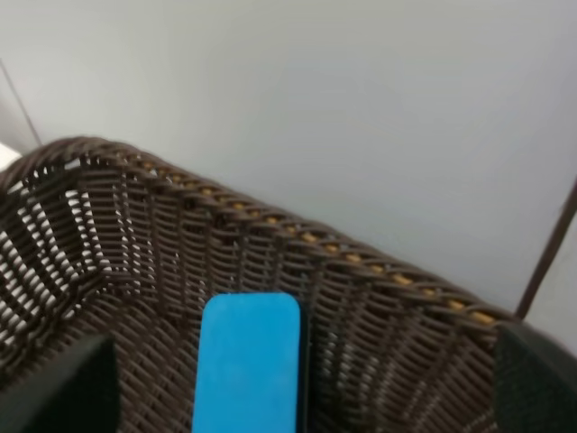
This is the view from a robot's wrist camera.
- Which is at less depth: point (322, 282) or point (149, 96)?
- Point (322, 282) is nearer.
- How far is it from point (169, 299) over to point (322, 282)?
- That's roughly 11.2 centimetres.
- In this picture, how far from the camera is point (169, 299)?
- Approximately 32.1 centimetres.
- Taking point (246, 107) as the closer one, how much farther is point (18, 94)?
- That's about 14.4 centimetres.
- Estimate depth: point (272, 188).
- Somewhere near 30.0 centimetres.
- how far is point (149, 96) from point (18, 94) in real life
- Somewhere around 16.0 centimetres.
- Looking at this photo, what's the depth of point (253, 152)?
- 29.0 centimetres or so.
